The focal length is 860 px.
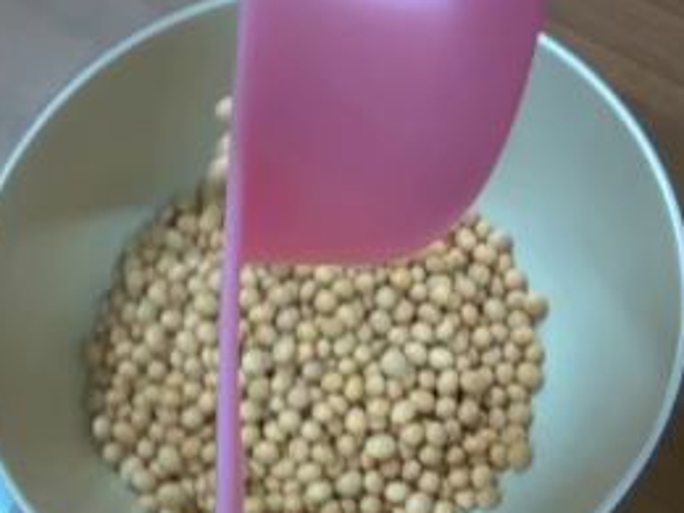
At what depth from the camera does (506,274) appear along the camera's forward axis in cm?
25.4

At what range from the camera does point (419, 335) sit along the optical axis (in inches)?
9.49

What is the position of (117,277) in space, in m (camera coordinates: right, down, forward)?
(-0.069, 0.006, 0.255)

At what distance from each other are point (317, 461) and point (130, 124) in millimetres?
109

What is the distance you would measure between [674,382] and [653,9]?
21.4 centimetres

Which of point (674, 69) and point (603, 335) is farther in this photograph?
point (674, 69)

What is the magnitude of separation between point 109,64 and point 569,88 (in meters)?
0.12

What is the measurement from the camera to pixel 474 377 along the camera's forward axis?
238 mm

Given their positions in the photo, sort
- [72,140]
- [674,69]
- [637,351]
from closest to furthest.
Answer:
1. [637,351]
2. [72,140]
3. [674,69]

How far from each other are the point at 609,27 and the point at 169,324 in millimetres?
213

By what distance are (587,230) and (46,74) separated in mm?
244

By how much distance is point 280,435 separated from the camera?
227mm

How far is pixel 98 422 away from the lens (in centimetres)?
23.5

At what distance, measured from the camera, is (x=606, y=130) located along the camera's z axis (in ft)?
0.69

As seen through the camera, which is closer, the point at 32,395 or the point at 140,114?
the point at 32,395

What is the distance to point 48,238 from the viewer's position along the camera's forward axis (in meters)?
0.23

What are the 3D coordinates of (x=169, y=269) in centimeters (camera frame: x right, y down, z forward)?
(-5.1, 0.4, 24.9)

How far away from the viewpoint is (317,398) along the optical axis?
23.2cm

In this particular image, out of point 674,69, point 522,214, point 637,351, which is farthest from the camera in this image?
point 674,69

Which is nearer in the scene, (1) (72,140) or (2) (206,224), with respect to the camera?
(1) (72,140)

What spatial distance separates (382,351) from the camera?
23.9 cm

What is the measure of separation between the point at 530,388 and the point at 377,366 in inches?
1.68

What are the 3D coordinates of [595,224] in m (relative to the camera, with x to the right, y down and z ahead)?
(0.062, -0.007, 0.225)
